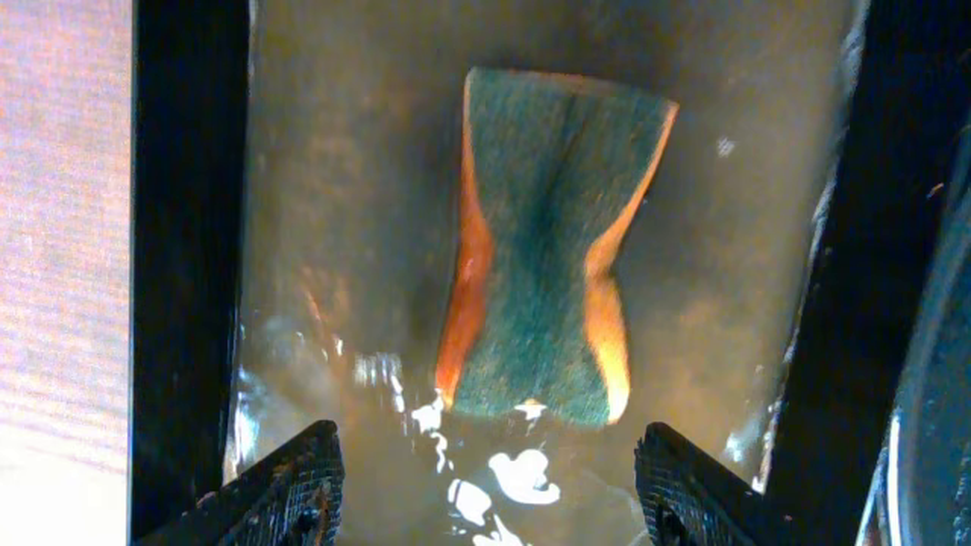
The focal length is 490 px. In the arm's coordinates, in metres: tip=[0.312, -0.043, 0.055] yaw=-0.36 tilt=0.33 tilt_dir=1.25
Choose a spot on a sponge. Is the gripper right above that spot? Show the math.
Sponge: at (565, 134)
Where the gripper would land: (489, 356)
Error right in the image ≈ 0.017 m
Error up in the image ≈ 0.063 m
Image right, in the arm's axes = (cos(yaw), sin(yaw)) = (cos(-0.36), sin(-0.36)) = (0.936, -0.352)
Image up, in the arm's axes = (-sin(yaw), cos(yaw)) = (0.352, 0.936)
Move = error right × image right + error up × image up = 0.017 × (0.936, -0.352) + 0.063 × (0.352, 0.936) = (0.038, 0.053) m
Target = tip + move = (0.312, -0.043) + (0.038, 0.053) = (0.350, 0.010) m
Length of the move = √(0.038² + 0.053²) = 0.065 m
Lined up (within 0.02 m)? 0.065 ≥ 0.02, so no
